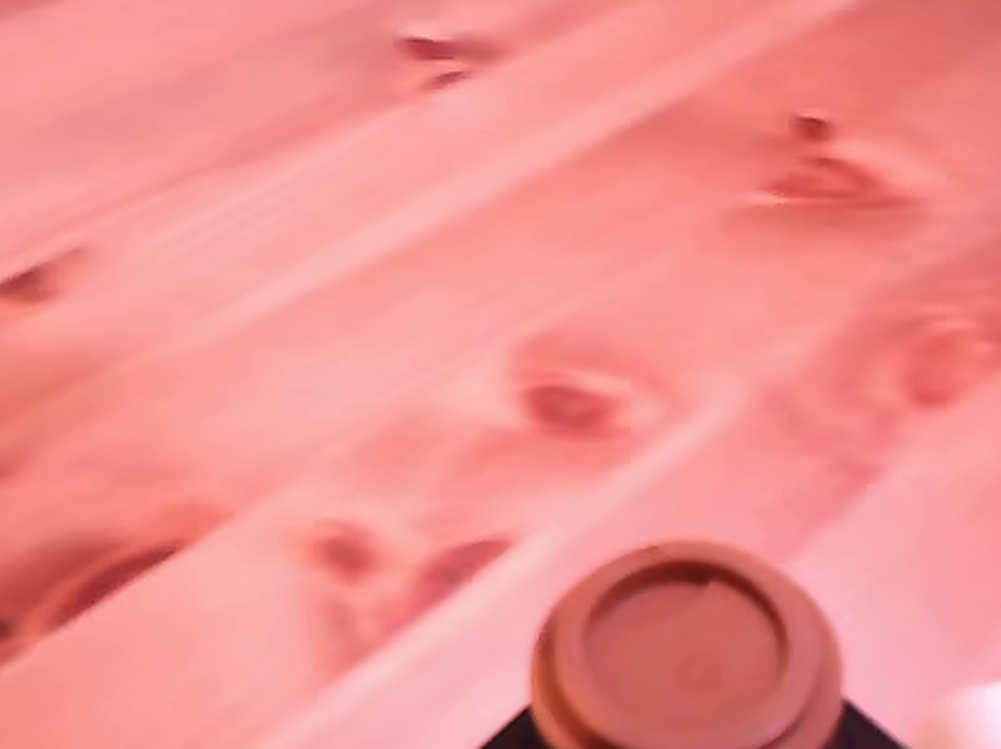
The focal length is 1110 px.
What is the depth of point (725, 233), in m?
0.334
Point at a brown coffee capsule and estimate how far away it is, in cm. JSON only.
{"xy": [685, 683], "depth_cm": 10.1}
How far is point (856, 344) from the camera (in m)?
0.316
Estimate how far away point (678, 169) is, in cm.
34.7
